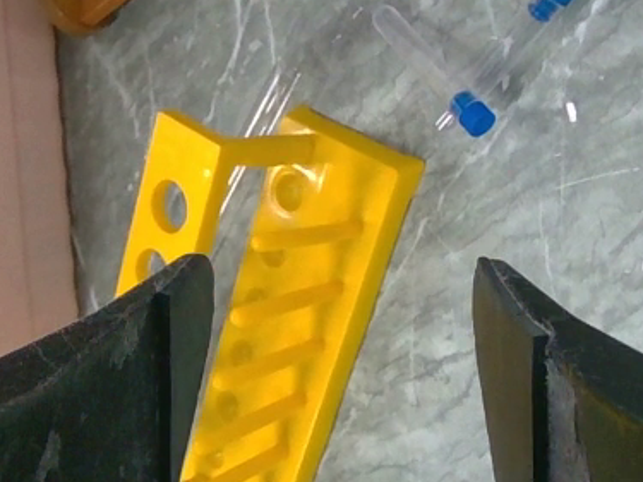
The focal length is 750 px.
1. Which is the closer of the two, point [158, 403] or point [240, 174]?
Point [158, 403] sits closer.
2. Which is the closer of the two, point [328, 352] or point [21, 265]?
Point [328, 352] sits closer.
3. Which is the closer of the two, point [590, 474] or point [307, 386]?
Point [590, 474] sits closer.
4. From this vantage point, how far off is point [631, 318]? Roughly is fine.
Its depth is about 288 mm.
